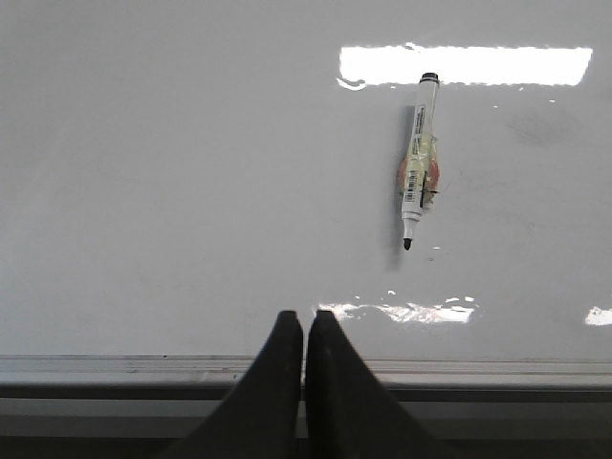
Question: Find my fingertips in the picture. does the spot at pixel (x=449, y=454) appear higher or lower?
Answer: Lower

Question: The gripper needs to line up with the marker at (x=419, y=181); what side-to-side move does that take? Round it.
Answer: 8 cm to the right

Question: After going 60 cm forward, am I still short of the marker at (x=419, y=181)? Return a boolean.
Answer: False

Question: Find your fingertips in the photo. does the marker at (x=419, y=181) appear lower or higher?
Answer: Higher

